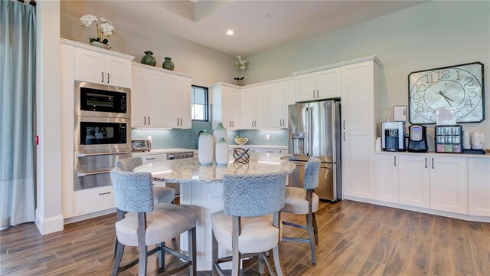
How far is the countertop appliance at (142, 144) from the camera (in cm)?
416.0
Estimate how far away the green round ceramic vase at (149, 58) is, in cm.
423.8
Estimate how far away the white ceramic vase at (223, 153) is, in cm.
211.9
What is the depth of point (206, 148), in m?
2.151
